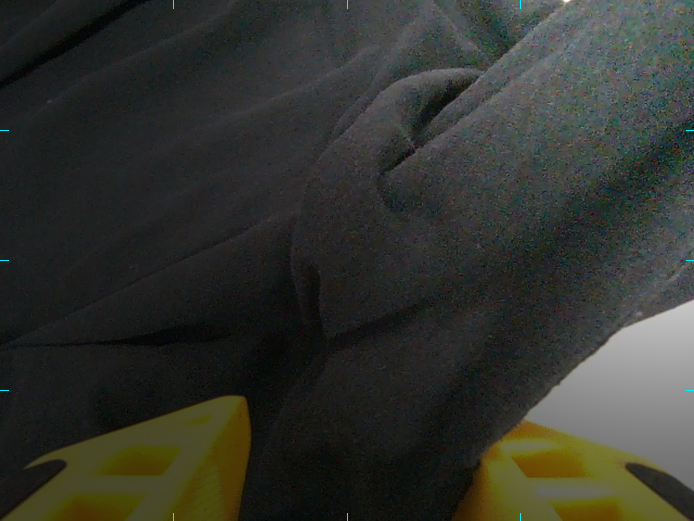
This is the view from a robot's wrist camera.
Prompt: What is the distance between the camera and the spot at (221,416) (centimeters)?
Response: 8.0

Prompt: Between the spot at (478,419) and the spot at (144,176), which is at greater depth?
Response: spot at (144,176)

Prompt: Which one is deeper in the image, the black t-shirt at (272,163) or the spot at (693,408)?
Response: black t-shirt at (272,163)

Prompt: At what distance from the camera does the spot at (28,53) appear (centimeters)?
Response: 25.0

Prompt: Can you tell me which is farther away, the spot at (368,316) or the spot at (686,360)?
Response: spot at (686,360)

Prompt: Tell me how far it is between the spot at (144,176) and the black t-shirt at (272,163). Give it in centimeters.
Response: 6.4

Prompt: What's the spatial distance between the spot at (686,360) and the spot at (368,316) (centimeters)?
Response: 15.3

